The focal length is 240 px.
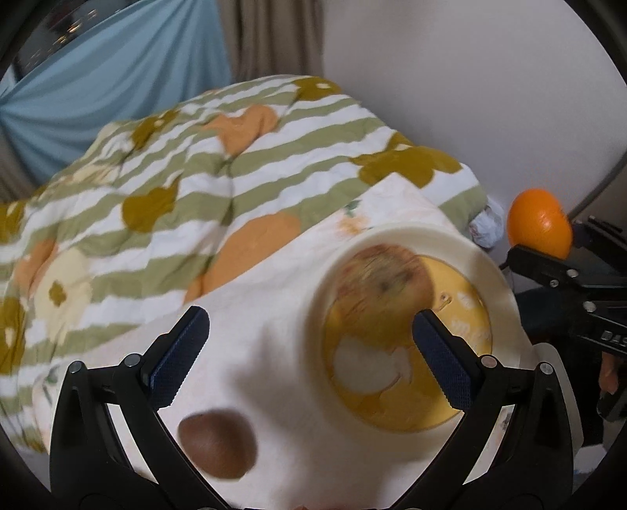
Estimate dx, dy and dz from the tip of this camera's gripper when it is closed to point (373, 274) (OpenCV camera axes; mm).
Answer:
(38, -13, 17)

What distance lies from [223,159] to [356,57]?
701 mm

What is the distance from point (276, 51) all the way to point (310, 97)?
1.686ft

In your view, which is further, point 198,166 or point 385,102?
point 385,102

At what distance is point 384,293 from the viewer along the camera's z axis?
0.139m

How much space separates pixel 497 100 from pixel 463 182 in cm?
30.9

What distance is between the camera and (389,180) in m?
0.262

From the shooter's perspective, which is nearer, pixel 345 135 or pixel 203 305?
pixel 203 305

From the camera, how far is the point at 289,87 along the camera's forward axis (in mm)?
760

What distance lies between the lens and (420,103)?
2.139 ft

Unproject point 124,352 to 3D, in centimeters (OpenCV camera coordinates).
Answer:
(-19.1, 11.5, 16.8)

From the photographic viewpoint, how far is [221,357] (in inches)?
6.87

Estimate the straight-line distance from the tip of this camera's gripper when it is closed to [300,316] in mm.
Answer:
38

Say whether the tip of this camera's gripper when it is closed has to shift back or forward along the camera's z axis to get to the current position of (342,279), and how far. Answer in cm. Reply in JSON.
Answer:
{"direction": "forward", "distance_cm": 2.6}

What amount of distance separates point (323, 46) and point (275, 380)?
1254 millimetres

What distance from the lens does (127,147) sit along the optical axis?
631 millimetres

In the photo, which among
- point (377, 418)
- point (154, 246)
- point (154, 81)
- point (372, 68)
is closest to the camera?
point (377, 418)

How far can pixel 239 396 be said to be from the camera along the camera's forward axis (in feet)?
0.516

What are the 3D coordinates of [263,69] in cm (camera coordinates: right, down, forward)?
(-23.7, -83.4, 95.3)

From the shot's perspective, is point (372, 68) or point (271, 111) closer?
point (271, 111)

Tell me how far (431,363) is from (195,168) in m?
0.554

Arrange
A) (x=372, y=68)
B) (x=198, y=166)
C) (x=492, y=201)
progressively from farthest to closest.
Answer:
(x=372, y=68), (x=492, y=201), (x=198, y=166)

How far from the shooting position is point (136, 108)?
2.766 feet

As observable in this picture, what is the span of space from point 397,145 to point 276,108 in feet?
1.313

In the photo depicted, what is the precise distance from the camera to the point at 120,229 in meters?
0.431

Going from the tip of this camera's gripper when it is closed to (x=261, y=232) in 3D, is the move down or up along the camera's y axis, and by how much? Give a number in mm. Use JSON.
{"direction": "up", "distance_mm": 48}

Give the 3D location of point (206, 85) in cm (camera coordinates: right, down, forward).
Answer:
(-56.0, -81.5, 99.7)
